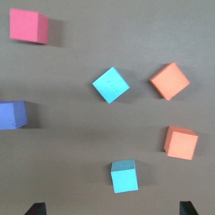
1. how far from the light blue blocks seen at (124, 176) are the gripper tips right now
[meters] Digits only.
0.394
